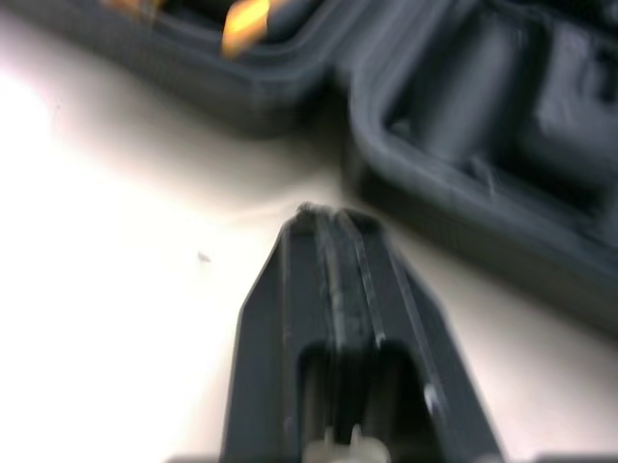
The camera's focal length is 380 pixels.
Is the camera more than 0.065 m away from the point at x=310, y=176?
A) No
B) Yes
B)
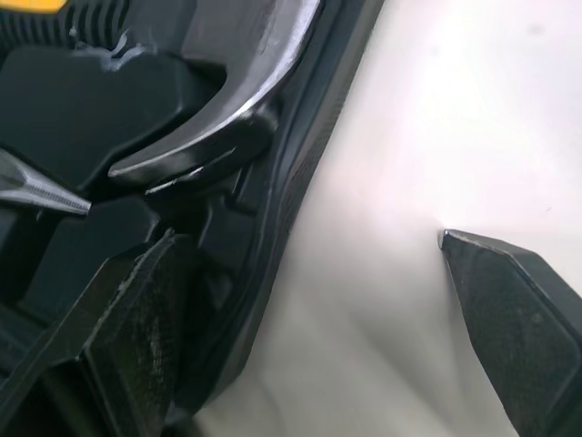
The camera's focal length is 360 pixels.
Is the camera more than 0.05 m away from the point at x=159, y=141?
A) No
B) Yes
B)
